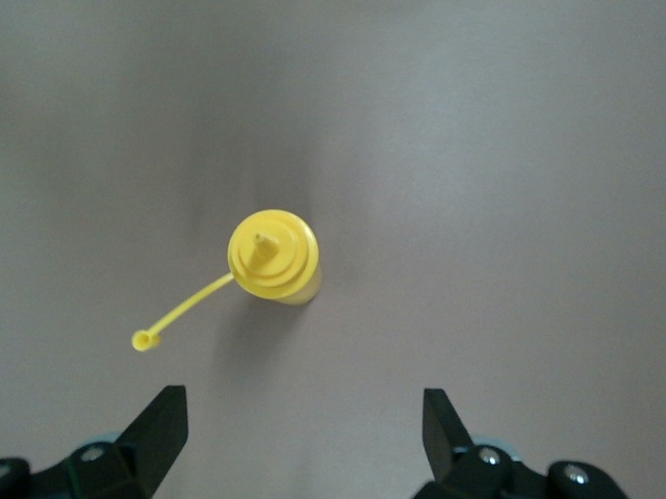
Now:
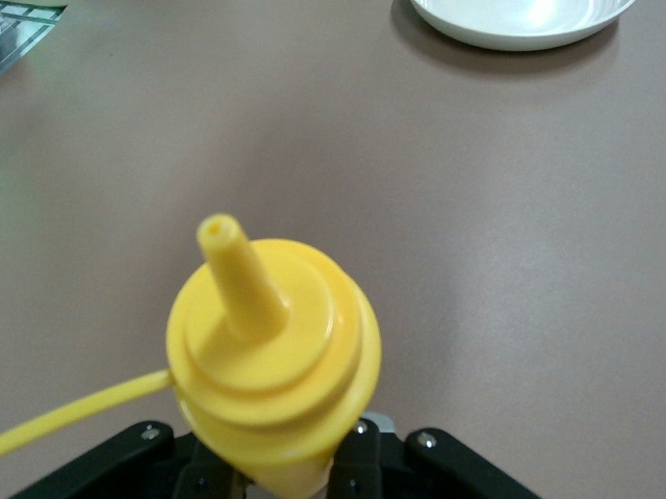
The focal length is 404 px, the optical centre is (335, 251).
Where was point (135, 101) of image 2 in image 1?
[49, 40]
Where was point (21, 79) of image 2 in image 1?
out of view
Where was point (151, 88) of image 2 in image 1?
[59, 25]
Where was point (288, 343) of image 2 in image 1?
[240, 228]
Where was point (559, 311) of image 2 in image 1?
[400, 175]
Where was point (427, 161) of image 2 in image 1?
[309, 75]
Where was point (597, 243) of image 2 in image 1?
[424, 125]
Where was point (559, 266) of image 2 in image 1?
[400, 145]
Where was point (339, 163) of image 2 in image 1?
[245, 85]
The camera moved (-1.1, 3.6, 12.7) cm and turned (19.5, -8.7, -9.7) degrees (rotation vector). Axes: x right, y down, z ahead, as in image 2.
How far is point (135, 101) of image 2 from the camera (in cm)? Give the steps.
In image 1: (49, 40)
Lens distortion: small
Corrected for the turn = (49, 40) rotated by (-19.5, 8.7, 9.7) degrees = (179, 172)
Shift in y = 172 − 101 = 71 px
Pixels from centre = 172 − 251 = -79 px
Depth = (focal length × move down − pixels from centre × move ahead) ÷ shift = (404 × 3.6 − (-79) × 12.7) ÷ 71 = (1454.4 − (-1003.3)) ÷ 71 = 2457.7 ÷ 71 = 34.6 cm
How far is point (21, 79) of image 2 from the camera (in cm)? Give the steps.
In image 1: out of view, so can't triangulate
Depth by eye ≈ 38.2 cm
